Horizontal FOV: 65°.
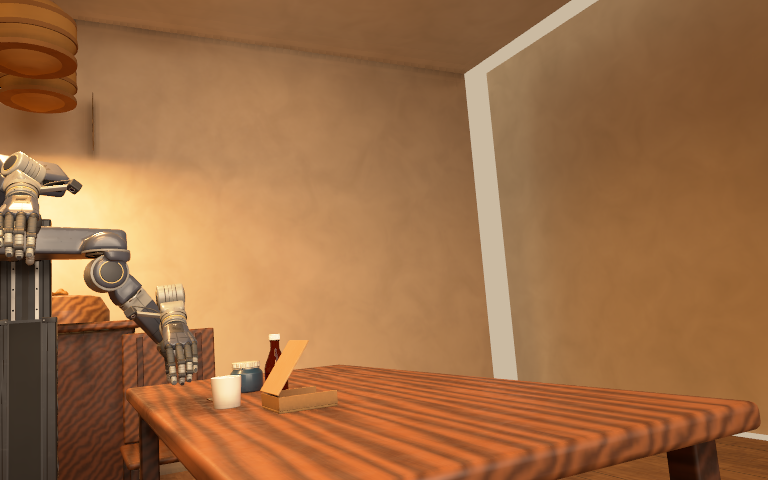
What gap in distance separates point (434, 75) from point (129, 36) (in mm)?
2690

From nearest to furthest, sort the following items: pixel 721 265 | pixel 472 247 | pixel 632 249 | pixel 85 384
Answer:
pixel 85 384 → pixel 721 265 → pixel 632 249 → pixel 472 247

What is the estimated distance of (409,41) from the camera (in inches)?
201.35

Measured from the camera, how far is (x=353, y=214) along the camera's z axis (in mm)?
5130

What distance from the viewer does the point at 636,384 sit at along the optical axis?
193.27 inches

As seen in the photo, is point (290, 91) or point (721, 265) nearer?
point (721, 265)

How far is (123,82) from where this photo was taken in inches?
174.69

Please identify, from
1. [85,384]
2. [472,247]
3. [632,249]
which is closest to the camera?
[85,384]

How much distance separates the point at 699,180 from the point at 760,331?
1.13 meters

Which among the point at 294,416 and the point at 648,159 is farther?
the point at 648,159

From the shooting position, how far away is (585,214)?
5382mm

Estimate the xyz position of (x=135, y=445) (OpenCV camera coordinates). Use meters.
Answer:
(-1.163, 0.962, 2.812)

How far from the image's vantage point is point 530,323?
19.837 ft

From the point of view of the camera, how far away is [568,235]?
5.57 m

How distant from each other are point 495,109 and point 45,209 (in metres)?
4.44

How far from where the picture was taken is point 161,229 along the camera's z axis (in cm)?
440.4

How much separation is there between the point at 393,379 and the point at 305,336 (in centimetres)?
299.0

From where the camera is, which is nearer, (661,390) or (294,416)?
(294,416)

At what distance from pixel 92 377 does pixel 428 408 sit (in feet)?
7.56

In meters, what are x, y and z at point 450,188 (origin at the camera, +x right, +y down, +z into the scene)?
(0.623, -0.482, 5.628)

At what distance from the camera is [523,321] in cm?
614.1

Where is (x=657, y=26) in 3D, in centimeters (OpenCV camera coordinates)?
(213.9, -167.0, 470.1)

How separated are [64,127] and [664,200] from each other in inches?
175.72
